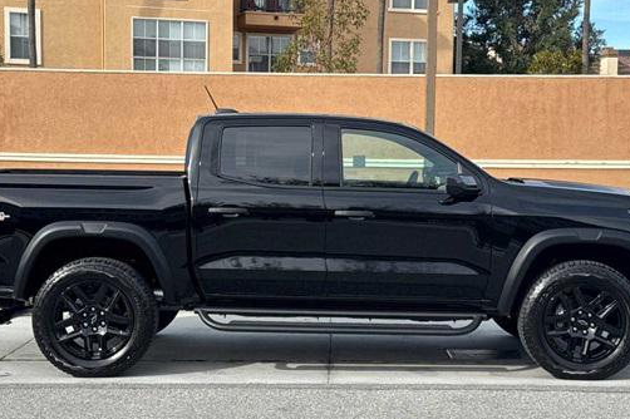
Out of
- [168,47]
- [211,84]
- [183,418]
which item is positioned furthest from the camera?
[168,47]

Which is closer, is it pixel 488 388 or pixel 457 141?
pixel 488 388

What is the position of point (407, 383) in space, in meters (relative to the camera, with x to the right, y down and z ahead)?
(0.70, 1.33, 6.61)

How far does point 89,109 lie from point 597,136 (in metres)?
12.0

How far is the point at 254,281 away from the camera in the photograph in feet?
21.6

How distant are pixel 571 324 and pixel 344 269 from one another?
69.9 inches

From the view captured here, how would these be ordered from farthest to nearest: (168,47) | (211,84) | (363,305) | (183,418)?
(168,47) → (211,84) → (363,305) → (183,418)

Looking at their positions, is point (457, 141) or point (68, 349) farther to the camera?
point (457, 141)

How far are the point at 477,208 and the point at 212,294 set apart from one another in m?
2.12

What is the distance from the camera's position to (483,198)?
259 inches

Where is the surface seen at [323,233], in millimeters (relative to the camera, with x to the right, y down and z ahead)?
(61, 184, 6517)

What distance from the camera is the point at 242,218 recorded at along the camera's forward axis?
6516mm

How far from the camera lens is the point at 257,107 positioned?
2048 centimetres

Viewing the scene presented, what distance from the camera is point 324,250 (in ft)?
21.4

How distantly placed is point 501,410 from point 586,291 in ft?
4.27

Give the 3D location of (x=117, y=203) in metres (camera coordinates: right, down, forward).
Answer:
(-1.48, -0.04, 6.49)

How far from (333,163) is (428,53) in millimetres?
6795

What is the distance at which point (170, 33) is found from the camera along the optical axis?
34.0 metres

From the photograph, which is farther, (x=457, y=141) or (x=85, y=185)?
(x=457, y=141)

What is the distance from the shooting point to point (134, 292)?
21.2ft

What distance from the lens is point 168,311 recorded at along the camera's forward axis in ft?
24.7

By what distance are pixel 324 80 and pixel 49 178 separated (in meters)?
14.4

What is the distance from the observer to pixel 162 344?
26.2 ft
